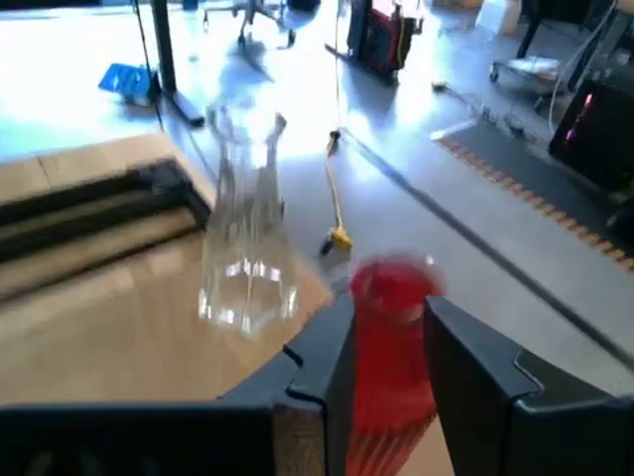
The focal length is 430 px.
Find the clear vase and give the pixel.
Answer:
(245, 224)

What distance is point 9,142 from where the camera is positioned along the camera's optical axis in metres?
1.96

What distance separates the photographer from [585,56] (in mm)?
2663

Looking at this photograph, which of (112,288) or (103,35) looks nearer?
(112,288)

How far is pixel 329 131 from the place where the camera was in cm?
236.7

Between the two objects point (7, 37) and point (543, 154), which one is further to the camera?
point (7, 37)

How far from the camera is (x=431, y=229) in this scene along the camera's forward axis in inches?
73.63

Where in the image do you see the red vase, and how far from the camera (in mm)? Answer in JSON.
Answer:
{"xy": [394, 351], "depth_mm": 132}

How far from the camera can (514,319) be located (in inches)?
61.11

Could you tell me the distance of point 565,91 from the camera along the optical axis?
284.0 centimetres

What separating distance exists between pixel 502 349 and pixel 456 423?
20mm

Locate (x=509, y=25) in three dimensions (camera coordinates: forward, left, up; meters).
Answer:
(3.927, -1.844, 2.034)

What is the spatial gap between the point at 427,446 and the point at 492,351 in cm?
17.7

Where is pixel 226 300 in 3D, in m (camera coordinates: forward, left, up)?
(0.258, 0.053, -0.037)

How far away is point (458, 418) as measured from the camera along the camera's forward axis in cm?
7.9

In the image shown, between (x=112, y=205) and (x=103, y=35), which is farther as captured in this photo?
(x=103, y=35)

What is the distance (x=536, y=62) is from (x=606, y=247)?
1794 mm

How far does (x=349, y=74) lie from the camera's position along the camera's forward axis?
2925mm

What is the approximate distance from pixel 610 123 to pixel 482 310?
1447mm
